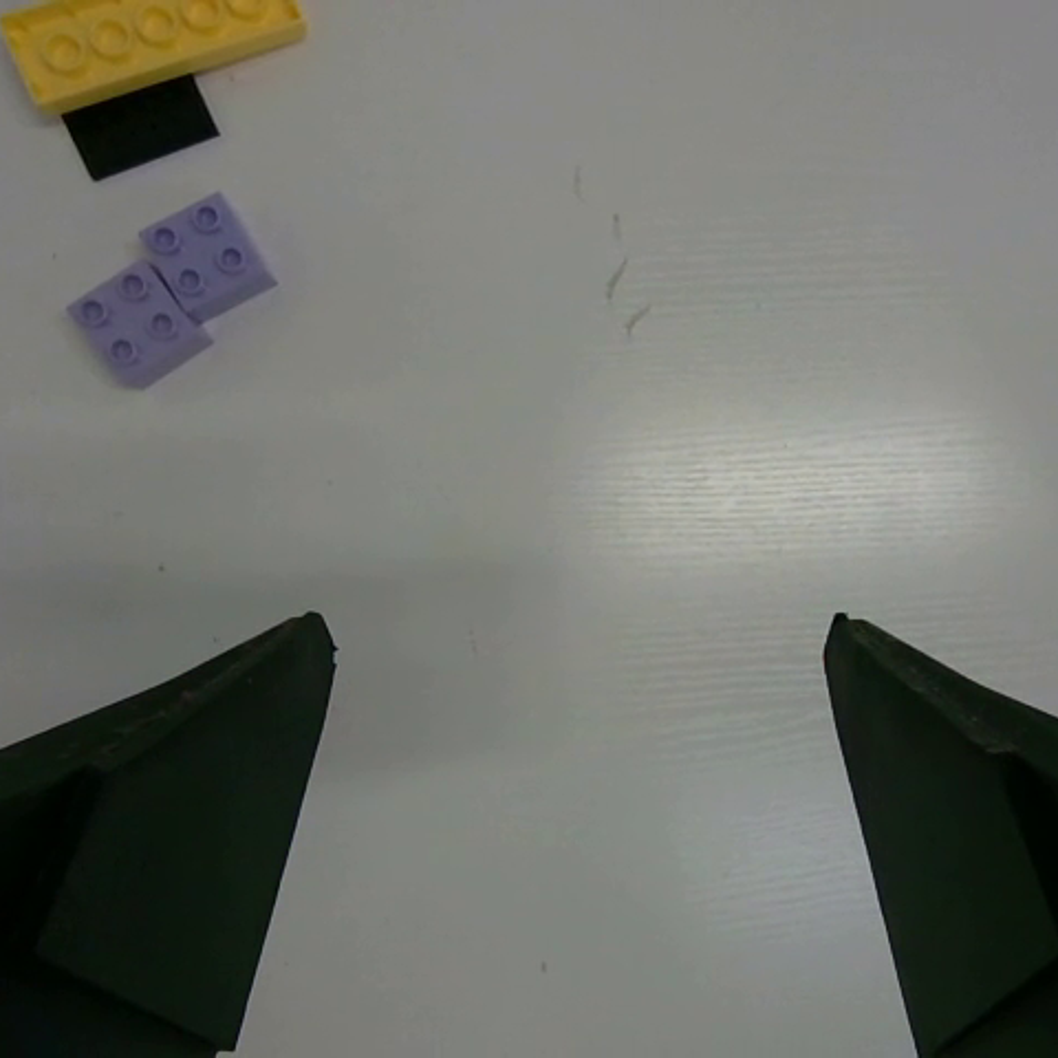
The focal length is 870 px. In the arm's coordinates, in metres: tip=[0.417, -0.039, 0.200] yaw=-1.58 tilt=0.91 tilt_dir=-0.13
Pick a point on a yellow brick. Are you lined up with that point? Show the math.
Yellow brick: pixel (84, 54)
Spot straight below the gripper: (523, 593)
Gap right in the picture ≈ -0.150 m
Gap up in the picture ≈ 0.188 m
Picture right, in the arm's axes = (cos(yaw), sin(yaw)) = (cos(-1.58), sin(-1.58)) = (-0.009, -1.000)
Picture up, in the arm's axes = (-sin(yaw), cos(yaw)) = (1.000, -0.009)
Move = gap right * picture right + gap up * picture up = -0.150 * (-0.009, -1.000) + 0.188 * (1.000, -0.009) = (0.189, 0.148) m
Goal = tip + move = (0.417, -0.039) + (0.189, 0.148) = (0.606, 0.109) m
Length of the move = sqrt(0.189^2 + 0.148^2) = 0.240 m
Lined up (within 0.02 m)? 0.240 >= 0.02, so no
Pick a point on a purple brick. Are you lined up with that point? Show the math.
Purple brick: pixel (212, 265)
Spot straight below the gripper: (523, 593)
Gap right in the picture ≈ -0.108 m
Gap up in the picture ≈ 0.117 m
Picture right, in the arm's axes = (cos(yaw), sin(yaw)) = (cos(-1.58), sin(-1.58)) = (-0.009, -1.000)
Picture up, in the arm's axes = (-sin(yaw), cos(yaw)) = (1.000, -0.009)
Move = gap right * picture right + gap up * picture up = -0.108 * (-0.009, -1.000) + 0.117 * (1.000, -0.009) = (0.118, 0.107) m
Goal = tip + move = (0.417, -0.039) + (0.118, 0.107) = (0.535, 0.068) m
Length of the move = sqrt(0.118^2 + 0.107^2) = 0.159 m
Lined up (within 0.02 m)? 0.159 >= 0.02, so no
